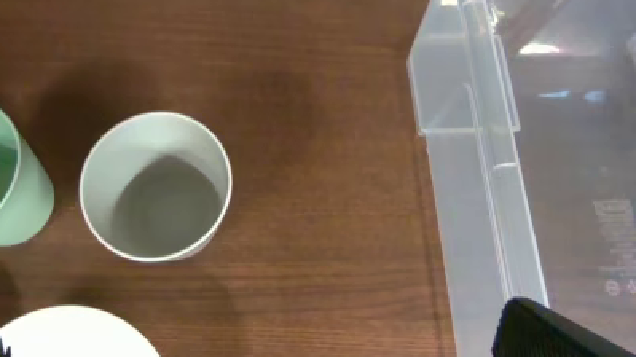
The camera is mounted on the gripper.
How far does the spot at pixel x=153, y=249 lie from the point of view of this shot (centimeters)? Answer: around 32.6 centimeters
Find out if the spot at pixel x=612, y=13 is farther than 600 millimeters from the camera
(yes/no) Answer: no
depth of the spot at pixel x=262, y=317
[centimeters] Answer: around 32.7 centimeters
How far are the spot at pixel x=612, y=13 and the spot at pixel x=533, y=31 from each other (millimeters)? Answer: around 49 millimeters
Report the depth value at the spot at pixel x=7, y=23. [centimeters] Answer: around 35.8 centimeters
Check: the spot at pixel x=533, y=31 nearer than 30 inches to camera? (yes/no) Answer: yes
